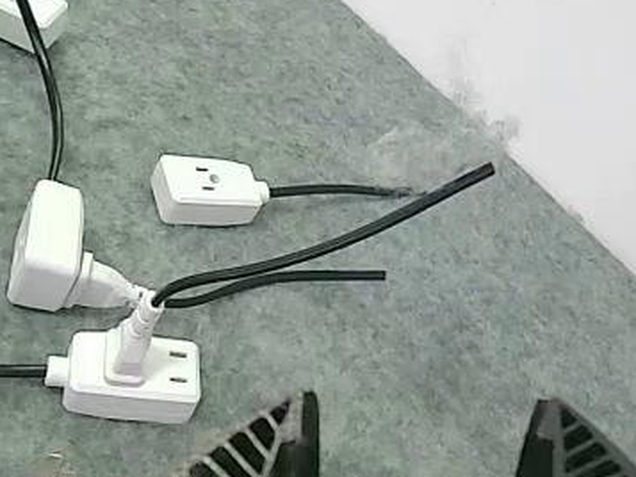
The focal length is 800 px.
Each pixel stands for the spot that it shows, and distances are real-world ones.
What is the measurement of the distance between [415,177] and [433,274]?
8.3cm

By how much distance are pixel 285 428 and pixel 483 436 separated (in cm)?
29.6

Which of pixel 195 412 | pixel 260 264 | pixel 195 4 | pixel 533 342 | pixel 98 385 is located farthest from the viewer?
pixel 195 4

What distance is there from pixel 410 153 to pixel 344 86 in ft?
0.21

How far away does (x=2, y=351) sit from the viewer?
0.32m

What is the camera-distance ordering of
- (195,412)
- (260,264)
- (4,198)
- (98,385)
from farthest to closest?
(4,198) > (195,412) > (98,385) > (260,264)

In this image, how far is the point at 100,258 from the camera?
36.5cm

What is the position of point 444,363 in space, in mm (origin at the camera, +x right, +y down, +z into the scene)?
(67, 67, 420)

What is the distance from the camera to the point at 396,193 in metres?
0.50

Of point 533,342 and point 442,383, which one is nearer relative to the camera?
point 442,383

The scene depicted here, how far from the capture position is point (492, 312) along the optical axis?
18.36 inches

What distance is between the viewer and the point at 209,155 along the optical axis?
44.2cm

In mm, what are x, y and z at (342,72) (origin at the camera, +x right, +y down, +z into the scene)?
(18, -115, 559)

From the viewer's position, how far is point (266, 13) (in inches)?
22.04

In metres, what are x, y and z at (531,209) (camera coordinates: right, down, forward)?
(0.151, -0.021, 0.560)

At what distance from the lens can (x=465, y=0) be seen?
0.58 meters

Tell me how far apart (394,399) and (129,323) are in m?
0.15

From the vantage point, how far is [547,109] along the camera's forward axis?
57.0cm

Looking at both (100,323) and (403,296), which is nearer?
(100,323)

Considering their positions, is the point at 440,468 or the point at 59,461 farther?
the point at 440,468

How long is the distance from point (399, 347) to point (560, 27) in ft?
0.89

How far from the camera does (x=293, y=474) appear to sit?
12.0 cm

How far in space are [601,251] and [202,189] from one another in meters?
0.32
